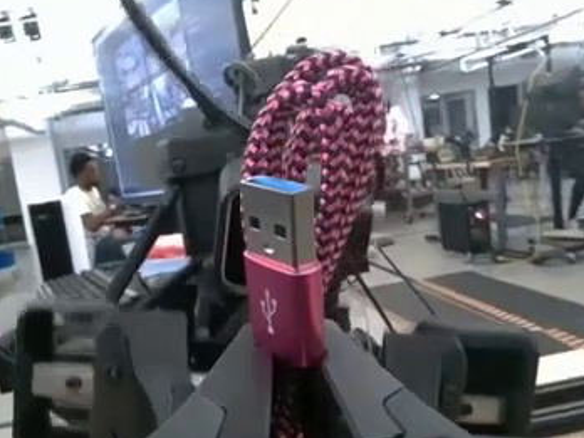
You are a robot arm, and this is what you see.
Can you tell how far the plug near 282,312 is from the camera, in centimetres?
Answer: I'd estimate 8.9 centimetres.
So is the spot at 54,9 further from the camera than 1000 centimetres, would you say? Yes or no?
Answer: no
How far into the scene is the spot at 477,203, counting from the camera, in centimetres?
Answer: Approximately 529.9 centimetres.
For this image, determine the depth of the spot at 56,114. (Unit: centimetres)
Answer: Roughly 448.3 centimetres from the viewpoint.
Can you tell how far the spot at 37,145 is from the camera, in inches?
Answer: Depth: 179.2 inches.
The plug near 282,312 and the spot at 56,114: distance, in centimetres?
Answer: About 492.8 centimetres.
